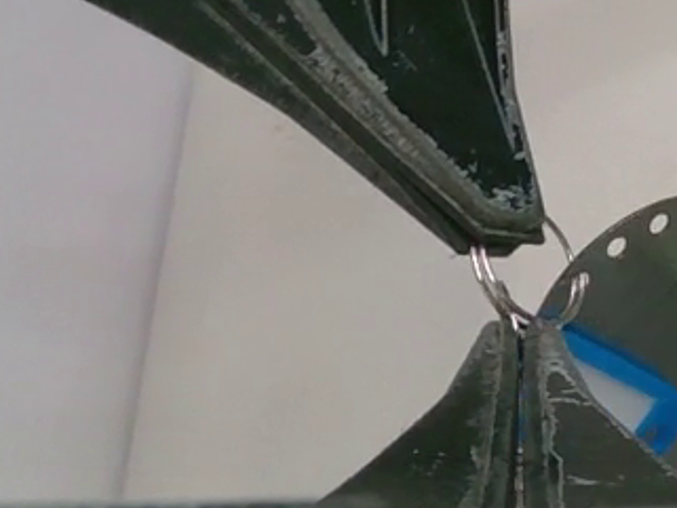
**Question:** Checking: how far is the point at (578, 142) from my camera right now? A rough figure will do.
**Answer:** 573 mm

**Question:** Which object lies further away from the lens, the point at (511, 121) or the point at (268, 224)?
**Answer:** the point at (268, 224)

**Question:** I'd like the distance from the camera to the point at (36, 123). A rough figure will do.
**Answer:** 833 mm

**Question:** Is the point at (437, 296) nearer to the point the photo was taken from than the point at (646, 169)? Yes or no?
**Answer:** no

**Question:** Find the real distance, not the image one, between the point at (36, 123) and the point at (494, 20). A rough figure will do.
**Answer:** 730 mm

